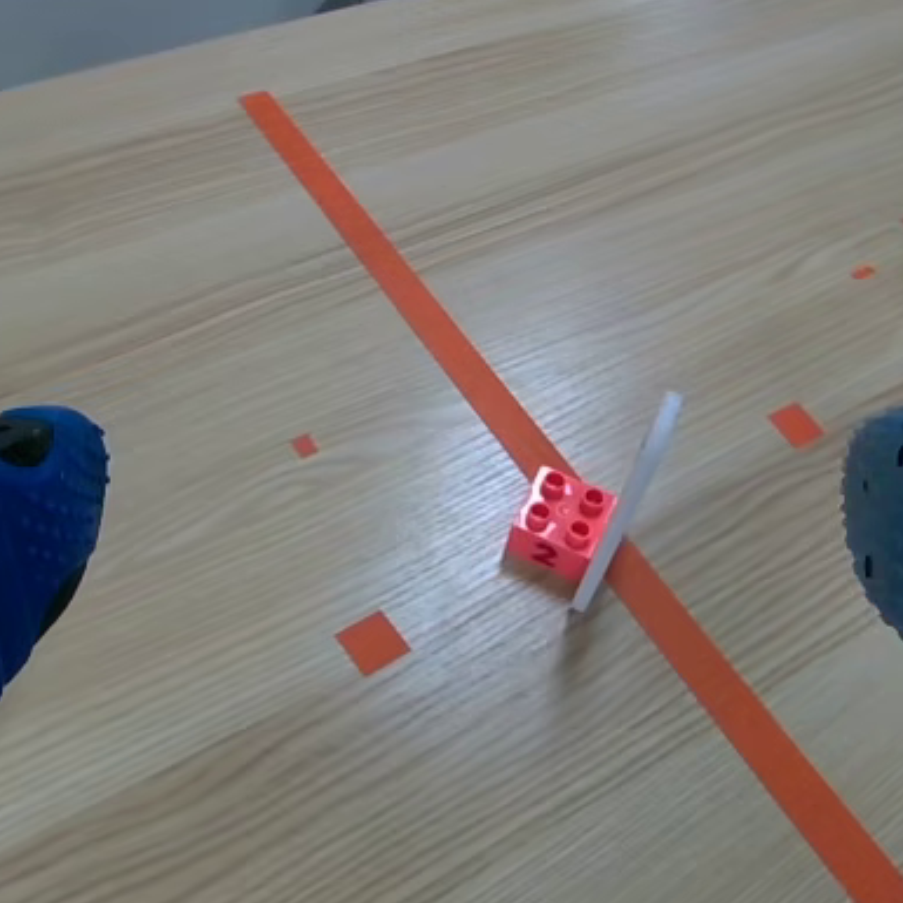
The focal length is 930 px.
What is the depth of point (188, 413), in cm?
38.9
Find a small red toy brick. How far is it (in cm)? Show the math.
Pixel: (561, 521)
Edge pixels: (542, 563), (578, 482)
Apparent span = √((578 − 542)² + (563 − 482)²) = 89 px
True span ≈ 3.4 cm
Distance = focal length × true span / apparent span = 930 × 3.4 / 89 = 35.5 cm
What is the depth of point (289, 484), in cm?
37.2
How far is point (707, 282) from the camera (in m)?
0.464
